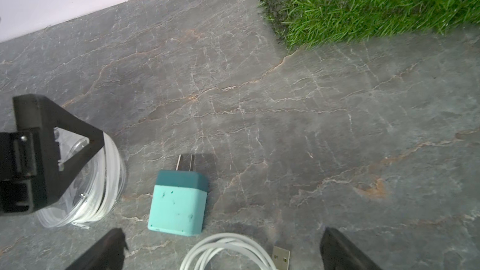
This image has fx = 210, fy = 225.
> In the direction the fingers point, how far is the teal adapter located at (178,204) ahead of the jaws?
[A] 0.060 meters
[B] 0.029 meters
A
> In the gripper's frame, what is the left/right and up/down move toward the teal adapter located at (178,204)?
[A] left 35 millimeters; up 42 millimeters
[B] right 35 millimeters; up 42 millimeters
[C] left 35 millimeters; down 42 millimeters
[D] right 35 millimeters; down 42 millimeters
C
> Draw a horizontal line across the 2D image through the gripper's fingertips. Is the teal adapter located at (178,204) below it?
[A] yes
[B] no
B
